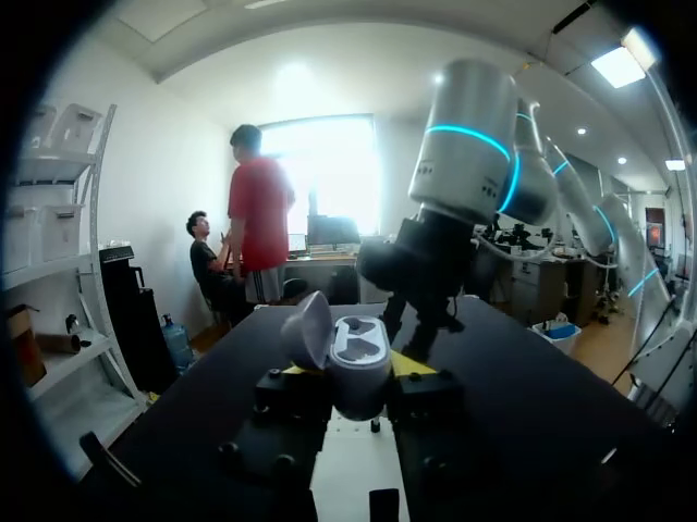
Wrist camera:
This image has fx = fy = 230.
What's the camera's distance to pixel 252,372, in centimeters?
31.5
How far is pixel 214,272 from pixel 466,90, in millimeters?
2027
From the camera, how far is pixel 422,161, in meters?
0.207
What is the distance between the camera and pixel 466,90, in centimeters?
15.4
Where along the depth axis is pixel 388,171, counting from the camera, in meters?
2.686
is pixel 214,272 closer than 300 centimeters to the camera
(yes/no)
Yes
